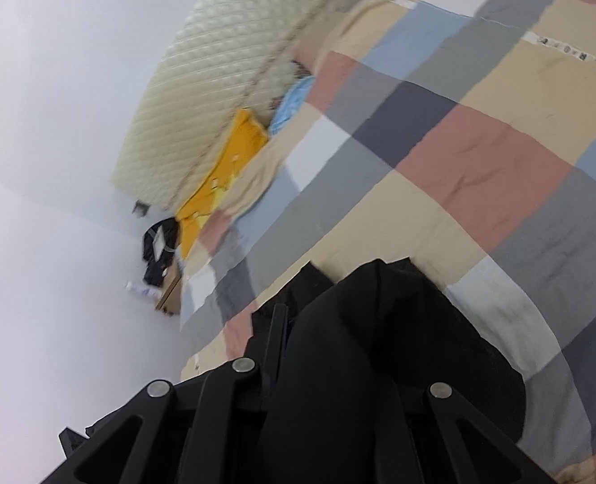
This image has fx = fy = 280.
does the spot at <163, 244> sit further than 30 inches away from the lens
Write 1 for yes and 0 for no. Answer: 1
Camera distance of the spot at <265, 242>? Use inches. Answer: 28.7 inches
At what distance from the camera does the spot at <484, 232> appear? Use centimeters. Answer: 30.7 centimeters
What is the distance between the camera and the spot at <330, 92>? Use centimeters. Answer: 68.2 centimeters
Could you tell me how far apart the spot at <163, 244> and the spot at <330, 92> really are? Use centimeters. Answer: 120.3 centimeters
